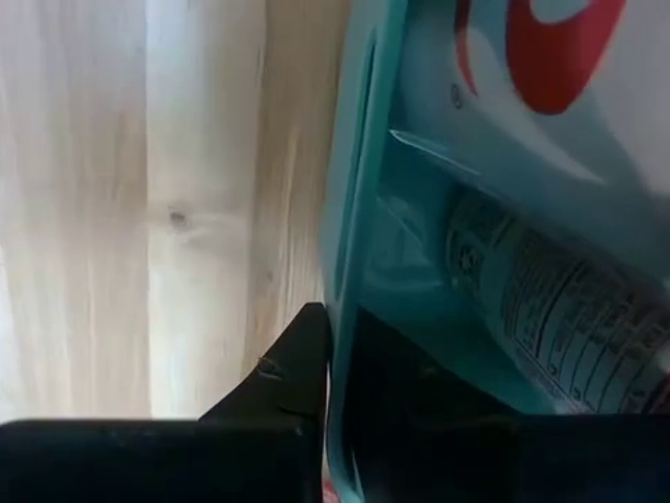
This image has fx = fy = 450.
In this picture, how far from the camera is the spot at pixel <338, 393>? 84 mm.
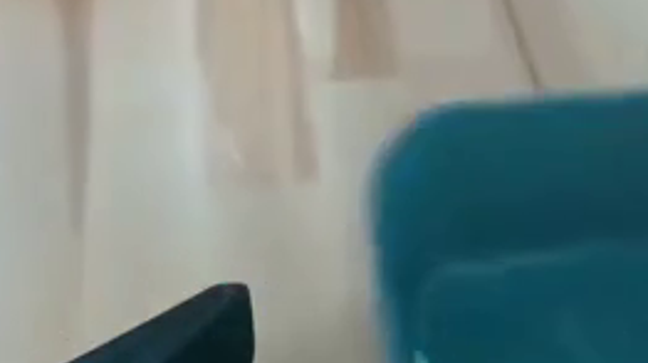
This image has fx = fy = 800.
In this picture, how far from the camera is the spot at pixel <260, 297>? 294 mm.
